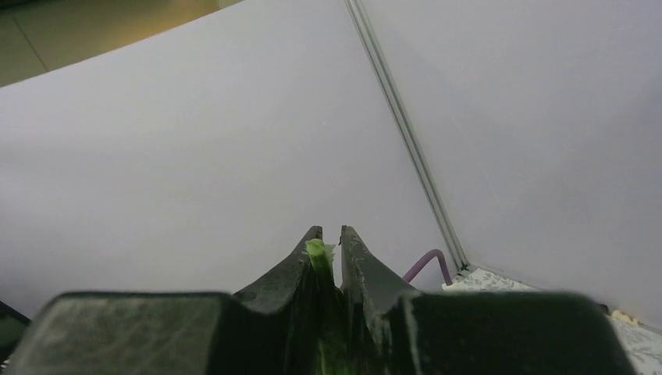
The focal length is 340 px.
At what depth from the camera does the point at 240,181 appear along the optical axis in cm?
83.1

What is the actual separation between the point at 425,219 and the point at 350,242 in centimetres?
95.4

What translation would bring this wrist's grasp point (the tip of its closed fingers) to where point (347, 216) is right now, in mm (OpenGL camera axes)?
(36, -52, -792)

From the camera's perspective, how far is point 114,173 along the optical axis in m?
0.734

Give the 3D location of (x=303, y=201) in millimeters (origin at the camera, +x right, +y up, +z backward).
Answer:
(-82, -28, -893)

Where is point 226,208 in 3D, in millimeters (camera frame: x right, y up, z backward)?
(-262, -41, -824)

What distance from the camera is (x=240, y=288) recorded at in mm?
852

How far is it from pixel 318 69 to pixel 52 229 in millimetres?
702

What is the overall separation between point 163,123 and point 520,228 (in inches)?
34.12

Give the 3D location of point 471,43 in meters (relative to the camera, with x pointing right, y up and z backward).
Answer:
(0.274, 0.297, -0.672)

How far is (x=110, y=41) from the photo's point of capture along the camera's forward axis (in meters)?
2.041

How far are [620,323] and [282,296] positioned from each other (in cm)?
84.9

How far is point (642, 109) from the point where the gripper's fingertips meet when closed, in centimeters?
57.3

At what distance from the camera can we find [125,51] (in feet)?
2.374

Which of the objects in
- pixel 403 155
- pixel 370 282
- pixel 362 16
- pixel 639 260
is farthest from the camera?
pixel 403 155

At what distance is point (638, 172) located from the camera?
1.715ft

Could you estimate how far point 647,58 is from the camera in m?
0.452

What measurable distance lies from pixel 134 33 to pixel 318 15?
178.6 centimetres

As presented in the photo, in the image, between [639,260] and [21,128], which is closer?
[639,260]

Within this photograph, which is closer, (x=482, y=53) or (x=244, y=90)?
(x=482, y=53)

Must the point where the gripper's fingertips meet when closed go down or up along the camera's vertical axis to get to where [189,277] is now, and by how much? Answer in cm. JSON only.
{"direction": "down", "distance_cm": 18.9}

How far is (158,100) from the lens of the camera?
0.753 m

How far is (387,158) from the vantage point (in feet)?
3.193

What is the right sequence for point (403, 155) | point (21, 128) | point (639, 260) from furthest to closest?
point (403, 155) → point (21, 128) → point (639, 260)

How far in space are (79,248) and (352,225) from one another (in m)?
0.644

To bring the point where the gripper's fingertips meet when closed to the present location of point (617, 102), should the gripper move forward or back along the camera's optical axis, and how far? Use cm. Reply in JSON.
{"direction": "forward", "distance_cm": 35.6}
